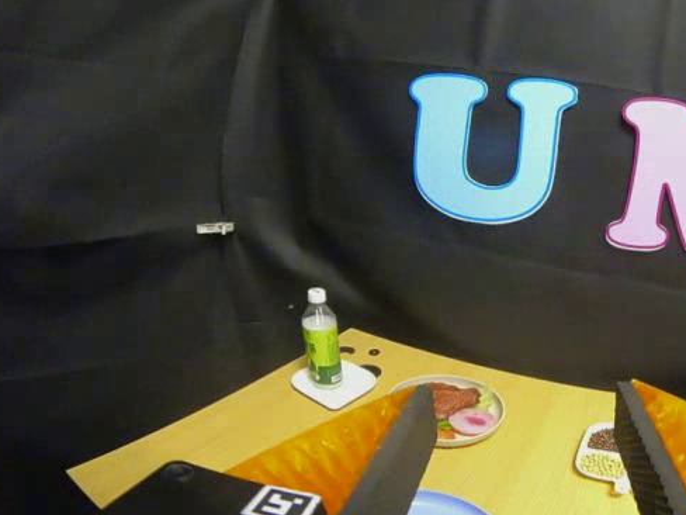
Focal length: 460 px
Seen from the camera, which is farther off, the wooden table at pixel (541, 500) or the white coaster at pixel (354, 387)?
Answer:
I'd go with the white coaster.
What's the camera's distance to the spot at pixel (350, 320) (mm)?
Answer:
Close to 1135 millimetres.
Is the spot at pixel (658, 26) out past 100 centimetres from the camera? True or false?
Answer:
False
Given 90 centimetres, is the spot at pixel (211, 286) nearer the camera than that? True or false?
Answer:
False
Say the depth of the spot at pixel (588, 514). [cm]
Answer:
It's about 46.3 centimetres away.
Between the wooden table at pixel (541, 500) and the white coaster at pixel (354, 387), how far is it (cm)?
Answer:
Estimated: 40.9 centimetres.
